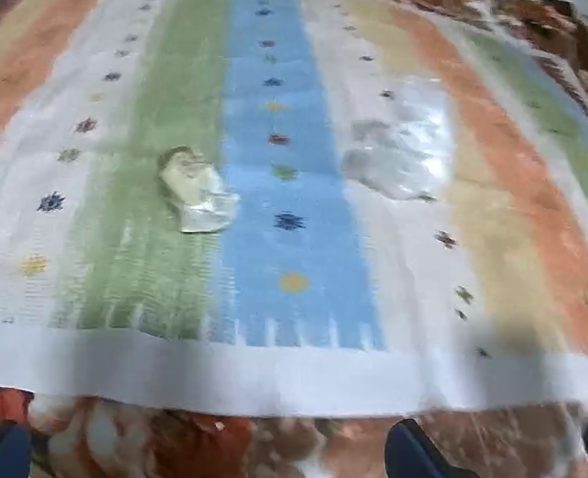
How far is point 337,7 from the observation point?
0.749 metres

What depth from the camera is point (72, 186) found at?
1.079ft

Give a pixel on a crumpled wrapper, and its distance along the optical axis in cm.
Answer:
(196, 188), 31.8 cm

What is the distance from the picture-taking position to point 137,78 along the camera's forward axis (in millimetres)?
468

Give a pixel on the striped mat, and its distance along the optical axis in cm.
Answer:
(128, 347), 24.7 cm

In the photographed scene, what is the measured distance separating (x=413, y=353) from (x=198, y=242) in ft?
0.566

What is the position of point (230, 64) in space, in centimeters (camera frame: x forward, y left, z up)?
(52.1, 7.1, 22.1)

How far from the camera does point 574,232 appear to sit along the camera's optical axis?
45.4 centimetres

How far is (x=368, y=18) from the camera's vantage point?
74.6 centimetres

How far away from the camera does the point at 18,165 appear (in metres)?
0.337

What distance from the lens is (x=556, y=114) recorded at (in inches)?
27.29

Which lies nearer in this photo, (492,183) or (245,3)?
(492,183)

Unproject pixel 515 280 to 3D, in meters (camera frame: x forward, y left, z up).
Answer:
(0.364, -0.204, -0.030)

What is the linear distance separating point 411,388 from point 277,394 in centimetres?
9.0

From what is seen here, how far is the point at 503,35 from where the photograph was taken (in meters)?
0.947

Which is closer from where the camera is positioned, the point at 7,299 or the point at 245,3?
the point at 7,299

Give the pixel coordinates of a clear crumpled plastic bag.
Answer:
(398, 146)

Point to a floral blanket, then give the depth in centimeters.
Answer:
(128, 461), 21.5 centimeters

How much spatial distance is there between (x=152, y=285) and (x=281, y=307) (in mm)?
88

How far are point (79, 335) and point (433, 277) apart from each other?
265 mm

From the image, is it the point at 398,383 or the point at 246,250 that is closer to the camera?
the point at 398,383
